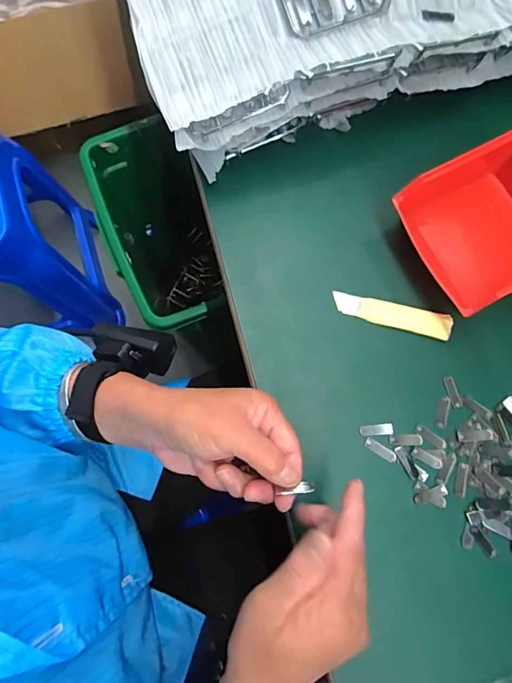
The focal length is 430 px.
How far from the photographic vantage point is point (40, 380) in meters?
0.330

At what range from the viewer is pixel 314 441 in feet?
1.176

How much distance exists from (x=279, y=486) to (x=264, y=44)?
1.110ft

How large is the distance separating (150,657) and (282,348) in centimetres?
26.6

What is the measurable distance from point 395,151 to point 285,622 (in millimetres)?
393

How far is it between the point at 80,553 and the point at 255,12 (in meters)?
0.420

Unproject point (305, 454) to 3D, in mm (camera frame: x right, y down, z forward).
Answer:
(41, 94, 355)

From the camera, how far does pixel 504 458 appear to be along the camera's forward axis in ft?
1.163

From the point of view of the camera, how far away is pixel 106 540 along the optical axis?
0.323m

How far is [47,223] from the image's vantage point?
3.900 feet

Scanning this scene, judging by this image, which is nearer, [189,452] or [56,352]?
[189,452]

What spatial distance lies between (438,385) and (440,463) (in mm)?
65

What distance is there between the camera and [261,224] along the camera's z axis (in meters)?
0.402

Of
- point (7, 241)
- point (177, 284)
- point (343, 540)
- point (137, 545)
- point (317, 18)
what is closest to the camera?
point (343, 540)

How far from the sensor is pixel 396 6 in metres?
0.346

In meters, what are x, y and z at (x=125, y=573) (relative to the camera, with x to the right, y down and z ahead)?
(-0.100, 0.178, 0.327)

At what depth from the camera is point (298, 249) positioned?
1.305ft

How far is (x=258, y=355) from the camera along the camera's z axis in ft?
1.239

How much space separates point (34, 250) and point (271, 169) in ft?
1.768

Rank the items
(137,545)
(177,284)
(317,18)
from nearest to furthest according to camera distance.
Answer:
(317,18), (137,545), (177,284)

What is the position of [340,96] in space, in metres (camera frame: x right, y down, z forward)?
(0.070, -0.205, 0.356)

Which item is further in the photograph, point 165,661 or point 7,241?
point 7,241

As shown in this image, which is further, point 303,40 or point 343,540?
point 303,40
